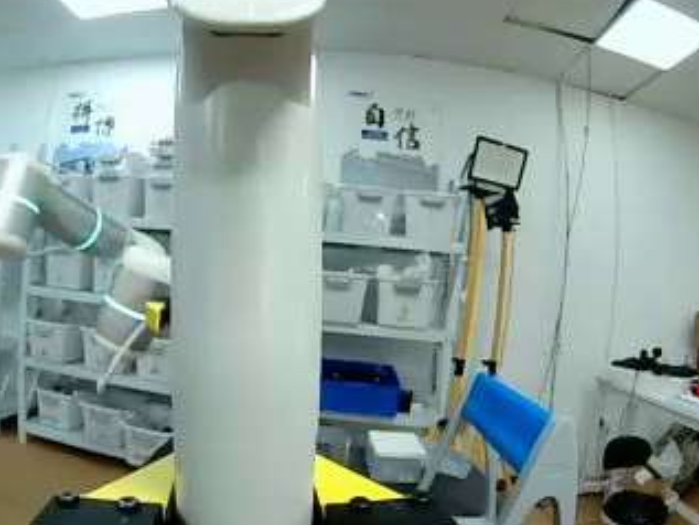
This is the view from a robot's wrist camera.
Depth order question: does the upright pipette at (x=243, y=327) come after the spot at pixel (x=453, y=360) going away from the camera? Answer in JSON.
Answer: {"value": false}
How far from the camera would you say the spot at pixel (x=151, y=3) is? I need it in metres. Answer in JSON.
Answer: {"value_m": 2.14}
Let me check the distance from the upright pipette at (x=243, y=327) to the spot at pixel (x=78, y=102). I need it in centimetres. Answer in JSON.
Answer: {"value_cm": 347}
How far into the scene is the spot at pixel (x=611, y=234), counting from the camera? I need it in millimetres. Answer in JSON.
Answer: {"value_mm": 2820}
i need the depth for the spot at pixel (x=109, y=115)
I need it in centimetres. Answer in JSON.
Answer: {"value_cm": 276}
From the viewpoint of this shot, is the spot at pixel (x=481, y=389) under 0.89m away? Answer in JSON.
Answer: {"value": true}
